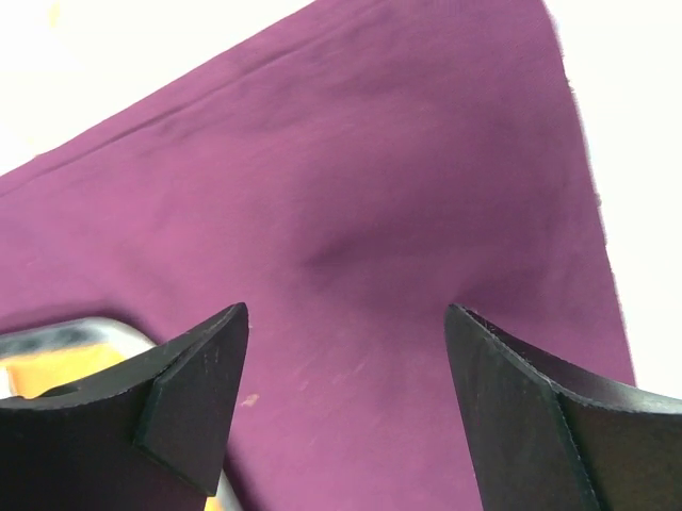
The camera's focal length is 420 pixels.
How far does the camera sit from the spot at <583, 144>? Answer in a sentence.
The spot at <583, 144> sits 12.4cm from the camera.
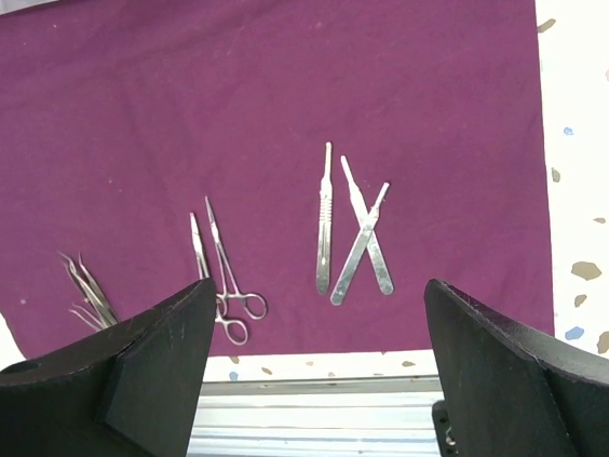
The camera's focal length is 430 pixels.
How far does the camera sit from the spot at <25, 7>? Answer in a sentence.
The spot at <25, 7> sits 34.7cm from the camera.
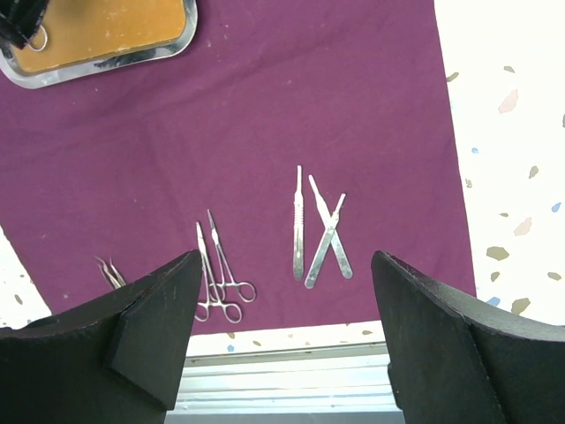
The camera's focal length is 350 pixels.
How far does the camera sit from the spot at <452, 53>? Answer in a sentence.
The spot at <452, 53> sits 29.3cm from the camera.
